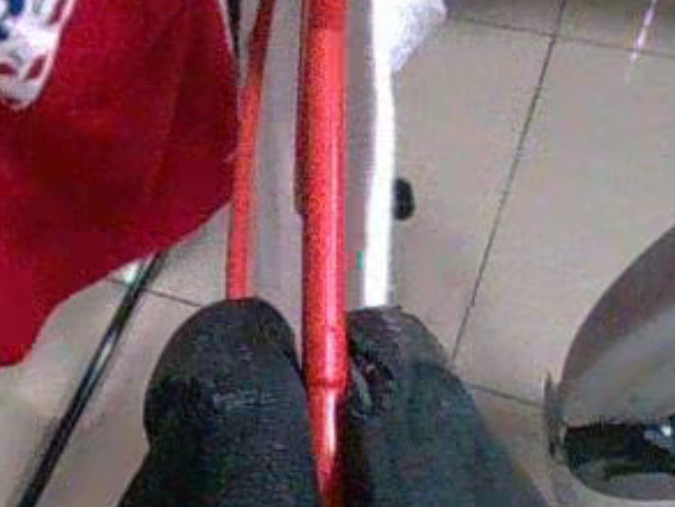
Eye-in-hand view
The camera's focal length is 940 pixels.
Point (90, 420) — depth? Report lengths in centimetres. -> 96.1
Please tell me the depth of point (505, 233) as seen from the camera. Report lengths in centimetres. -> 114.5
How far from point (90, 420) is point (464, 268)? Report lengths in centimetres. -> 46.2
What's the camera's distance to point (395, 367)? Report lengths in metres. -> 0.079
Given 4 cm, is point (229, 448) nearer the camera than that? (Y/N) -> N.
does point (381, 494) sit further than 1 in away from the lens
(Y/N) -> Y.
